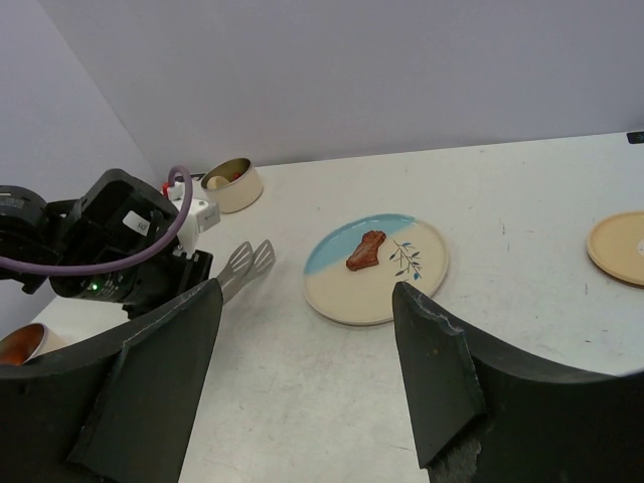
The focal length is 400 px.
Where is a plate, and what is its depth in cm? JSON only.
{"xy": [349, 297], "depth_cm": 52.9}
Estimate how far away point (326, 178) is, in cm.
79.9
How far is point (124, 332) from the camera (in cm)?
9.4
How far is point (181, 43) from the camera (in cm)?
78.6
